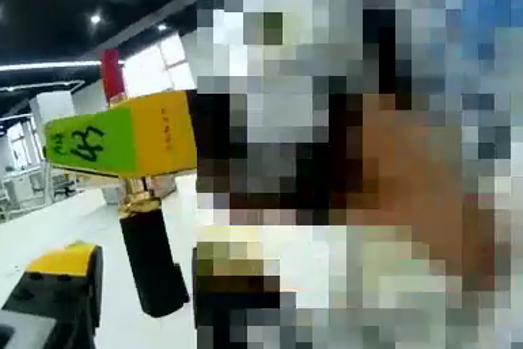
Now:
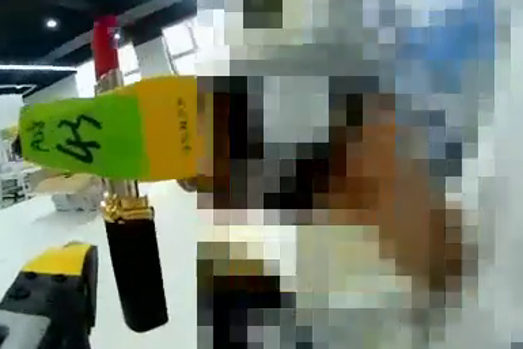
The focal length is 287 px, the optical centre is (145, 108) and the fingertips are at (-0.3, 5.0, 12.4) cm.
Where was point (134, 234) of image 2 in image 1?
[149, 230]
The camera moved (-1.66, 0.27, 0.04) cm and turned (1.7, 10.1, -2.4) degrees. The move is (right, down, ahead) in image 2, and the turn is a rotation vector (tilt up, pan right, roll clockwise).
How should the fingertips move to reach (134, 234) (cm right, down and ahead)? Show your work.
Match in image 1: (149, 230)
Lens distortion: small
Without the rotation = (149, 230) rotated by (-1.7, -10.1, 2.4) degrees = (92, 241)
Disparity in x = 92 - 134 = -42 px
Pixels from centre = 92 - 145 = -53 px
Depth = (focal length * move right - pixels from centre * move ahead) / disparity = (287 * (-1.66) - (-53) * 0.04) / (-42) = (-476.42 - (-2.12)) / (-42) = -474.3 / (-42) = 11.3 cm
Right of the camera ≈ -0.5 cm
Down from the camera ≈ 5.4 cm
Offset = (right, down, depth) - fingertips = (-0.5, 5.4, 11.3) - (-0.3, 5.0, 12.4) = (-0.2, 0.4, -1.1) cm
Would closing now pinch that exact spot? yes
